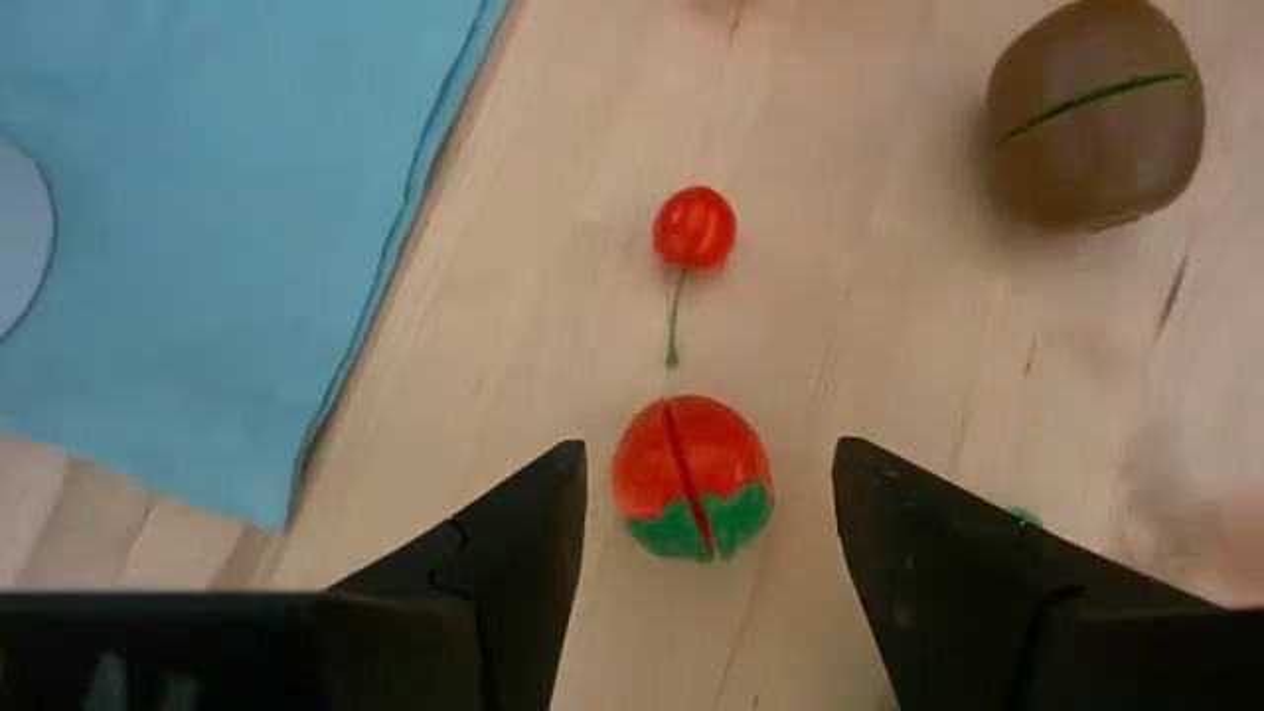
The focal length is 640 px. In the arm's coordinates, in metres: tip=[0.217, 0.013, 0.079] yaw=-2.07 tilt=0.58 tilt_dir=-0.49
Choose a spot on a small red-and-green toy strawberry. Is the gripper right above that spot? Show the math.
Small red-and-green toy strawberry: at (690, 476)
Where the gripper would land: (681, 486)
Gap right in the picture ≈ 0.002 m
Gap up in the picture ≈ 0.002 m
Picture right, in the arm's axes = (cos(yaw), sin(yaw)) = (cos(-2.07), sin(-2.07)) = (-0.479, -0.878)
Picture up, in the arm's axes = (-sin(yaw), cos(yaw)) = (0.878, -0.479)
Move = gap right × picture right + gap up × picture up = 0.002 × (-0.479, -0.878) + 0.002 × (0.878, -0.479) = (0.001, -0.003) m
New position = tip + move = (0.217, 0.013) + (0.001, -0.003) = (0.218, 0.010) m
Distance to move = √(0.001² + (-0.003)²) = 0.003 m
Lined up (within 0.02 m)? 0.003 < 0.02, so yes
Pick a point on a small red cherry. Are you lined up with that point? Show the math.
Small red cherry: at (694, 226)
Where the gripper would land: (681, 486)
Gap right in the picture ≈ 0.007 m
Gap up in the picture ≈ 0.078 m
Picture right, in the arm's axes = (cos(yaw), sin(yaw)) = (cos(-2.07), sin(-2.07)) = (-0.479, -0.878)
Picture up, in the arm's axes = (-sin(yaw), cos(yaw)) = (0.878, -0.479)
Move = gap right × picture right + gap up × picture up = 0.007 × (-0.479, -0.878) + 0.078 × (0.878, -0.479) = (0.065, -0.044) m
New position = tip + move = (0.217, 0.013) + (0.065, -0.044) = (0.282, -0.031) m
Distance to move = √(0.065² + (-0.044)²) = 0.078 m
Lined up (within 0.02 m)? 0.078 ≥ 0.02, so no
